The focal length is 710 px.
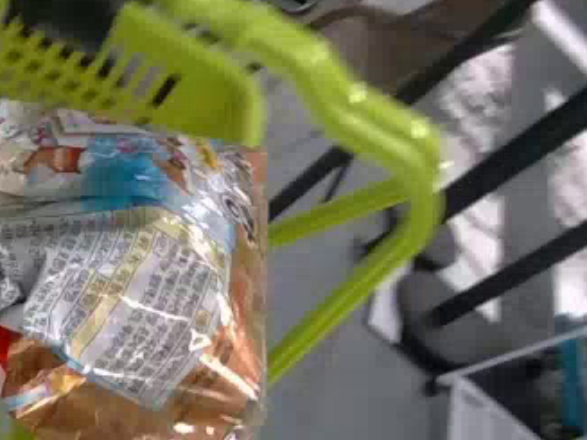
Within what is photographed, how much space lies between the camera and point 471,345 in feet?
7.281

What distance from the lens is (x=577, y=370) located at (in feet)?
7.257

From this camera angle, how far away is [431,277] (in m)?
2.267

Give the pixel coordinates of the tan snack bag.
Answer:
(144, 302)

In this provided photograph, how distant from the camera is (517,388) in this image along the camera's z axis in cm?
224.8

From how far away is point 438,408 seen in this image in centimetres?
200.5

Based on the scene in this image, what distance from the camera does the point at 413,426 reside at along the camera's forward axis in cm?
189.3

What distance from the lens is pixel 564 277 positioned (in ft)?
9.777
